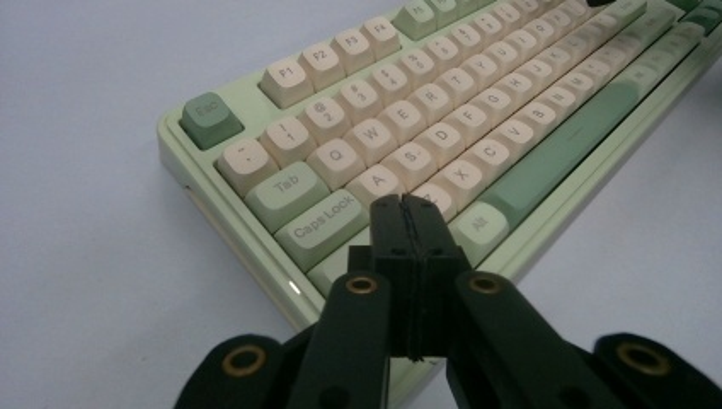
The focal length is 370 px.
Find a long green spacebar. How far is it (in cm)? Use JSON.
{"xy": [525, 184], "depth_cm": 14.8}
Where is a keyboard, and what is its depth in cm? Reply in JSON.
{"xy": [474, 104], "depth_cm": 17.1}
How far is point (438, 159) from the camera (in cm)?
15.3
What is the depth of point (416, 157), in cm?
14.9
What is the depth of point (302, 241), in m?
0.12
